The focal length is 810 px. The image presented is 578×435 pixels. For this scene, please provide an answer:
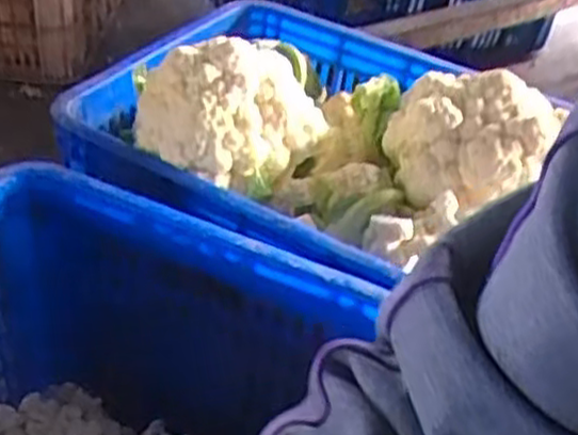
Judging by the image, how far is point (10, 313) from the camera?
2.331 ft

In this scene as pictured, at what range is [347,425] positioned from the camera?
11.63 inches

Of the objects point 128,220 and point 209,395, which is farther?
point 209,395

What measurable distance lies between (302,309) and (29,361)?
0.993 ft

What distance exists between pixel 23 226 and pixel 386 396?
1.442 feet

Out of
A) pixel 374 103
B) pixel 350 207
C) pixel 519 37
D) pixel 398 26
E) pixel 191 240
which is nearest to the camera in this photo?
pixel 191 240

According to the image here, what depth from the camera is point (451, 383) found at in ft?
0.883

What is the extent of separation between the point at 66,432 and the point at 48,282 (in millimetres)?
134

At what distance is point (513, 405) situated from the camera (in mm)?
261

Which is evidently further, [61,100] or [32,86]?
[32,86]

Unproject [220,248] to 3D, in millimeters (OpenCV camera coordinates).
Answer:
(-51, 24, 604)

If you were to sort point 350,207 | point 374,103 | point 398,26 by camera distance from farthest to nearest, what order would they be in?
point 398,26, point 374,103, point 350,207

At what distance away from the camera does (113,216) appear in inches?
25.01

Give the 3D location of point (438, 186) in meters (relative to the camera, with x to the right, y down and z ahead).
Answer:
(0.130, -0.027, 0.710)

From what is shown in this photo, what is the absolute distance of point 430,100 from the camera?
74.7cm

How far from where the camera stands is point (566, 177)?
25.8 centimetres

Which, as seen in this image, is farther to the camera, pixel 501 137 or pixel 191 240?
pixel 501 137

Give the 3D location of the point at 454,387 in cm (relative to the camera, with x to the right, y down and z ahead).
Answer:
(5.5, 5.6, 26.8)

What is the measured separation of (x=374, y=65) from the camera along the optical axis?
1004 millimetres

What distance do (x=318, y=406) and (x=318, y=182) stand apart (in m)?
0.433

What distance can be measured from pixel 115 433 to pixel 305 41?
0.471 m

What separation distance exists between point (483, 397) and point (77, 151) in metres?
0.522

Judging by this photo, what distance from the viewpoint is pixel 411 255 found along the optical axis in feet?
2.168
